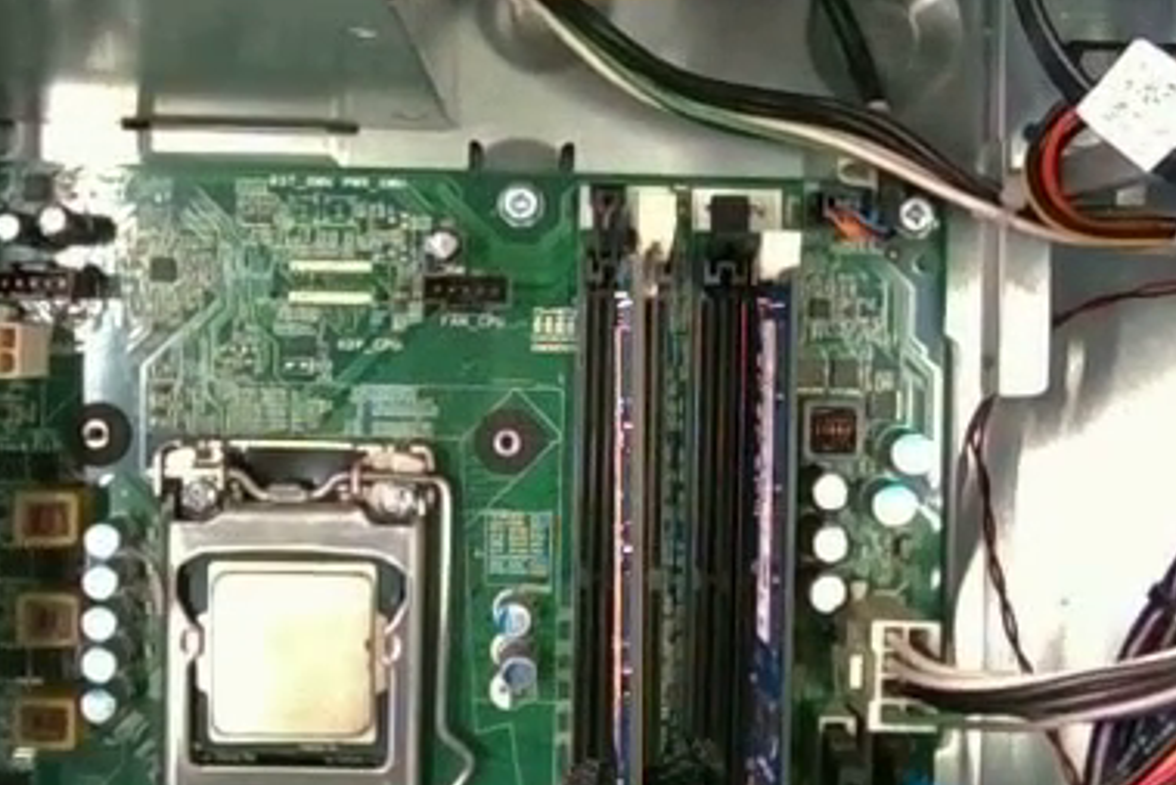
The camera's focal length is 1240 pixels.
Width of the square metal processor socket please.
Roughly 0.030 metres.
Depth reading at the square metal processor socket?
Close to 0.219 metres.
